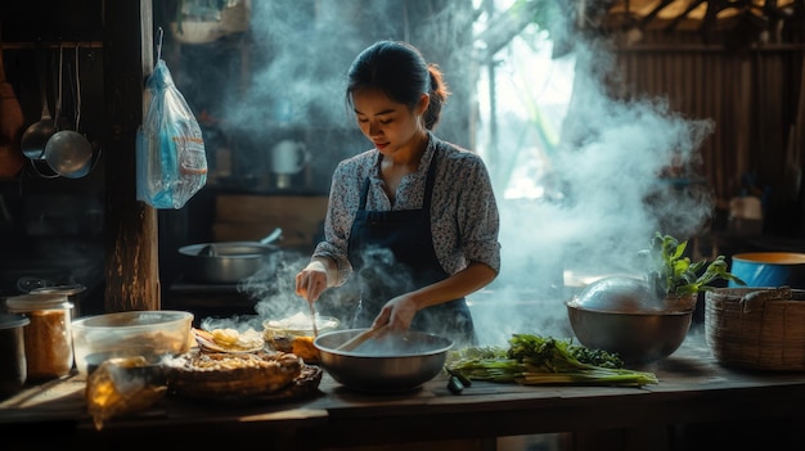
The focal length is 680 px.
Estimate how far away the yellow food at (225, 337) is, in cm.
288.3
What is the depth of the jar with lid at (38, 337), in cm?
258.8
